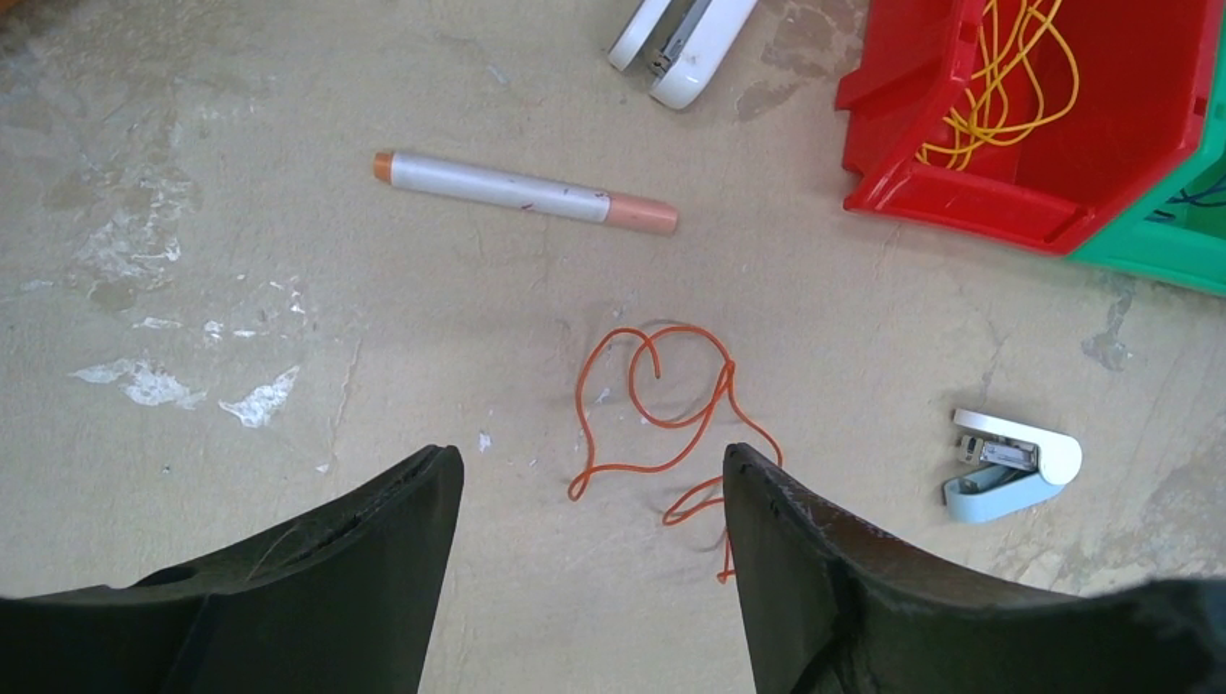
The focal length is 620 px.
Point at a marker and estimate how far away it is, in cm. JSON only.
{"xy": [415, 172], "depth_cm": 23.8}
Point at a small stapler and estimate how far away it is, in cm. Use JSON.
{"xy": [1028, 456], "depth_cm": 31.0}
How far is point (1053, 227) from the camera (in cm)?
28.2
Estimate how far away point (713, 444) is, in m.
0.290
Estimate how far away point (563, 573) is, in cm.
27.8
